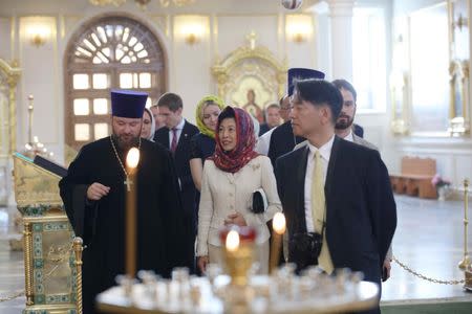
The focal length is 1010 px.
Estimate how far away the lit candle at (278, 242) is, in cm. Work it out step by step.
Endpoints: (277, 212), (274, 270)
True size ≈ 21.4 cm
Size in pixels = √((277 − 274)² + (270 − 212)²) = 58 px
Depth = focal length × true size ÷ size in pixels = 1010 × 21.4 ÷ 58 = 372.7 cm
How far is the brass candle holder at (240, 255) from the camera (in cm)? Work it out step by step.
Endpoints: (240, 226), (232, 284)
True size ≈ 16.9 cm
Size in pixels = √((240 − 232)² + (284 − 226)²) = 59 px
Depth = focal length × true size ÷ size in pixels = 1010 × 16.9 ÷ 59 = 289.3 cm
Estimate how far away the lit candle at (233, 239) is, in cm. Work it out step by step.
Endpoints: (234, 230), (231, 252)
True size ≈ 6.5 cm
Size in pixels = √((234 − 231)² + (252 − 230)²) = 22 px
Depth = focal length × true size ÷ size in pixels = 1010 × 6.5 ÷ 22 = 298.4 cm
